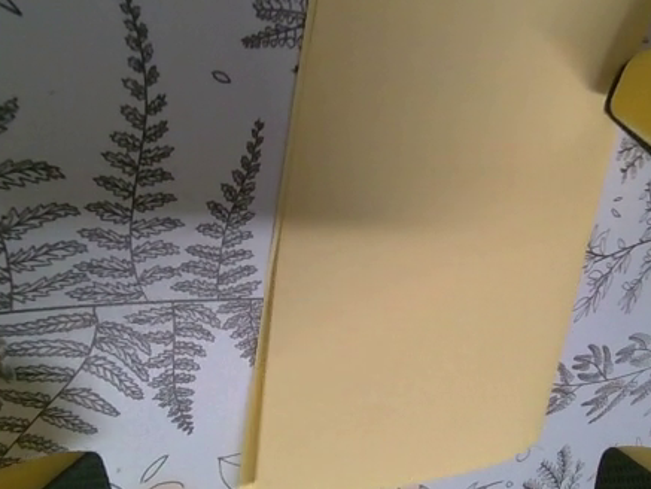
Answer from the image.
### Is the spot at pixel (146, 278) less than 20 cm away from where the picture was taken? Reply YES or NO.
YES

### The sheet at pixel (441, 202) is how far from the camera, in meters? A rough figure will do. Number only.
0.13

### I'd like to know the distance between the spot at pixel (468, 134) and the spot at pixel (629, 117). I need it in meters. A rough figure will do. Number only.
0.04

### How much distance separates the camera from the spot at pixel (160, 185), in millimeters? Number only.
95

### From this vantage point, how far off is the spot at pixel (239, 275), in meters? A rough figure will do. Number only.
0.11

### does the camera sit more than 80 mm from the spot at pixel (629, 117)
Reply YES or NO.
YES

